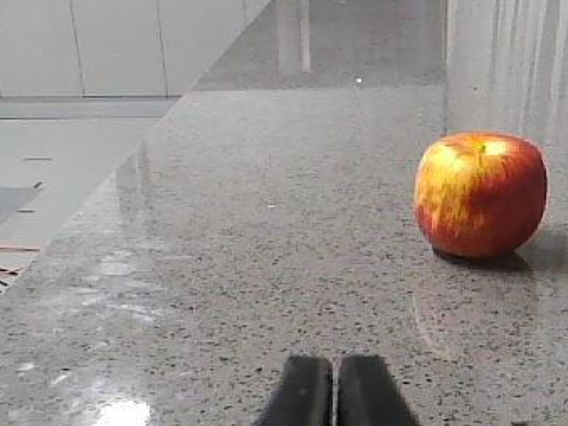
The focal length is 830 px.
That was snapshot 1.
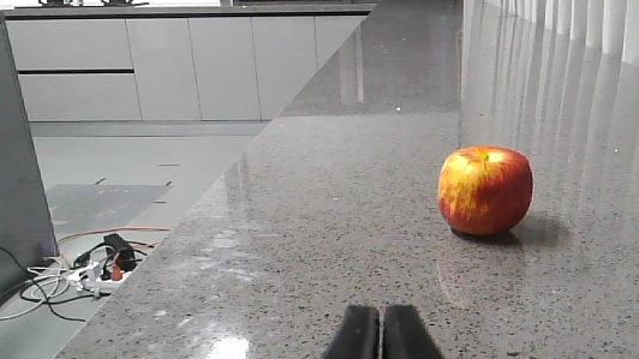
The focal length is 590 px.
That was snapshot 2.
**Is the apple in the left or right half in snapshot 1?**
Right

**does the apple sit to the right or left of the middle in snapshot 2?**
Right

